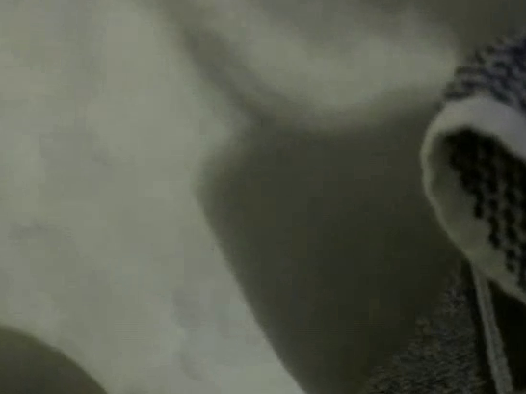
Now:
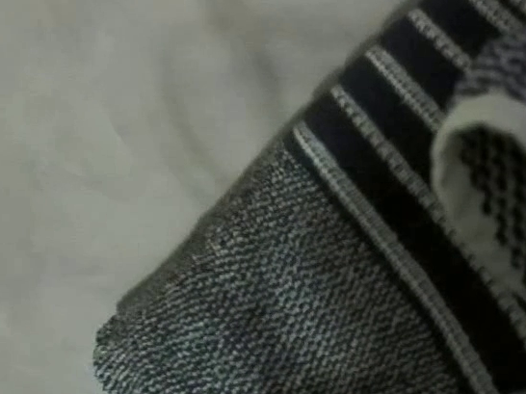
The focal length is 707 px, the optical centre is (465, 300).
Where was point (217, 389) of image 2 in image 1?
out of view
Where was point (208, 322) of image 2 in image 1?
out of view
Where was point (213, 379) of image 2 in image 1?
out of view
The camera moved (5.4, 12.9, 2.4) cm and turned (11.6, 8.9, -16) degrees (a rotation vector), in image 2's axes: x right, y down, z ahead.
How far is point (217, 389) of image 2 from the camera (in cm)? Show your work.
In image 1: out of view, so can't triangulate
Depth ≈ 20.8 cm
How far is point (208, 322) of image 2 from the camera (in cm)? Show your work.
In image 1: out of view, so can't triangulate
Depth ≈ 21.5 cm
